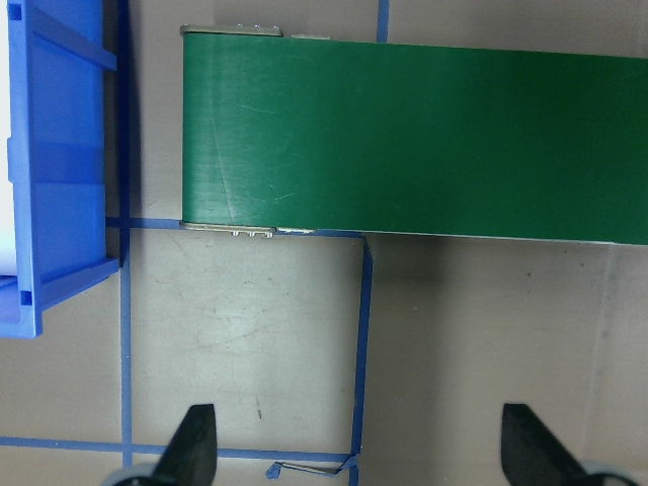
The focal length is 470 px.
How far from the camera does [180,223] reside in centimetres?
39.2

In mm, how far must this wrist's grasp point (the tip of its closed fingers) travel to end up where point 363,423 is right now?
350

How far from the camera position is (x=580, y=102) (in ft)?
1.23

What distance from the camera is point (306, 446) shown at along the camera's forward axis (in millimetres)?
489

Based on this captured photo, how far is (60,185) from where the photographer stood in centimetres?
36.7

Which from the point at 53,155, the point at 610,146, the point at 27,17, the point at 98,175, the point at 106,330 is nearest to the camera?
the point at 27,17

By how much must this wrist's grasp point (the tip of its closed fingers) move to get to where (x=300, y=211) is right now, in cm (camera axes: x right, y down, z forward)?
(-3.4, -8.5, 22.4)

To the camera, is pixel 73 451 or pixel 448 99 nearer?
pixel 448 99

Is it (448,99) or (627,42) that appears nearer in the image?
(448,99)

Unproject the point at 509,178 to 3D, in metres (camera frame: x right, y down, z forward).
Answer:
(0.149, -0.054, 0.381)

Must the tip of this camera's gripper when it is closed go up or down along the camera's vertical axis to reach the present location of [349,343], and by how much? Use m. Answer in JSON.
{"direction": "down", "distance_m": 0.042}

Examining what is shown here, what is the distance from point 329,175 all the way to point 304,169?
0.069ft

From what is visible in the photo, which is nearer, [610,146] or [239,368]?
[610,146]

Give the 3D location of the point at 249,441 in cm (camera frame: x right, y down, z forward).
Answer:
(-8.0, 20.5, 48.8)

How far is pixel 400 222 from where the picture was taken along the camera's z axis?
38.4cm

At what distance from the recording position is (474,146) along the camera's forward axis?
379 mm

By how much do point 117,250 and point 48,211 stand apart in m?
0.11

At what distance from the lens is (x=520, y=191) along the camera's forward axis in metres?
0.38

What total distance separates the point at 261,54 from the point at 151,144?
0.15 metres

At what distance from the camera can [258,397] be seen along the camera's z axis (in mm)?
481

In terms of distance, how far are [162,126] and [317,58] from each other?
0.553ft

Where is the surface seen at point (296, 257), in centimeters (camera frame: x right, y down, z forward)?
(-3.0, 1.3, 46.1)

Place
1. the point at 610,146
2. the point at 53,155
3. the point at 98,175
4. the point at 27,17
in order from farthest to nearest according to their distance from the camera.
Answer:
the point at 98,175, the point at 610,146, the point at 53,155, the point at 27,17

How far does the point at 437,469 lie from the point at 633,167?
34.6cm

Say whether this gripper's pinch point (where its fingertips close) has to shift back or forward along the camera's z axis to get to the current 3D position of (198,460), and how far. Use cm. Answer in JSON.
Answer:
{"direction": "back", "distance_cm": 3.5}

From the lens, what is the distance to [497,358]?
0.48 metres

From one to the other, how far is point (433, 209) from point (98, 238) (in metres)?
0.31
